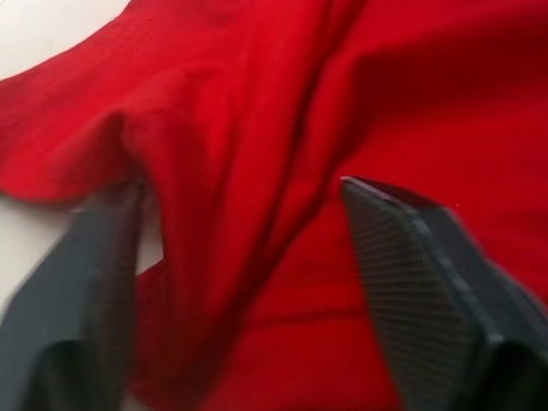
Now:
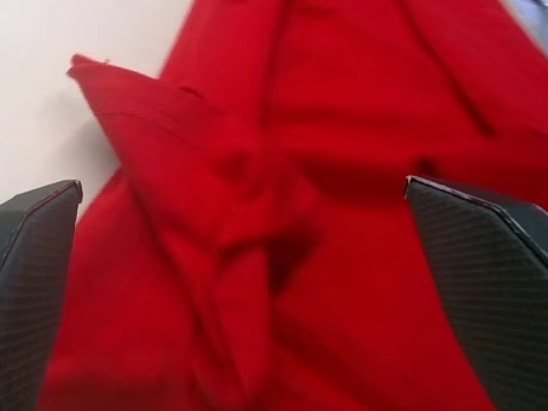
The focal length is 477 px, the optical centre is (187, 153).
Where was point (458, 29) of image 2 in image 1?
out of view
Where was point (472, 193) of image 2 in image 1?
on the gripper
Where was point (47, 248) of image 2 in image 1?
on the gripper
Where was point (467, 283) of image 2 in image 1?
on the gripper
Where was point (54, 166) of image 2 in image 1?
hidden
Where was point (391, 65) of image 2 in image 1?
out of view
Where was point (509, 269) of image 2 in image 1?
on the gripper
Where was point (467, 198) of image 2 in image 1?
on the gripper
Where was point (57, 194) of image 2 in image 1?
on the gripper
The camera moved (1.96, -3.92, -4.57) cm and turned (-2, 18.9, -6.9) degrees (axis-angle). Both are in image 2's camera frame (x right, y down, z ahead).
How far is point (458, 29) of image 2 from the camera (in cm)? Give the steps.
Same point in image 1: out of view, so can't triangulate
Estimated depth: about 24.4 cm
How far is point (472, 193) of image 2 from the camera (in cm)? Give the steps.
Same point in image 1: it moves with the camera, so can't triangulate
Estimated depth: about 8.0 cm
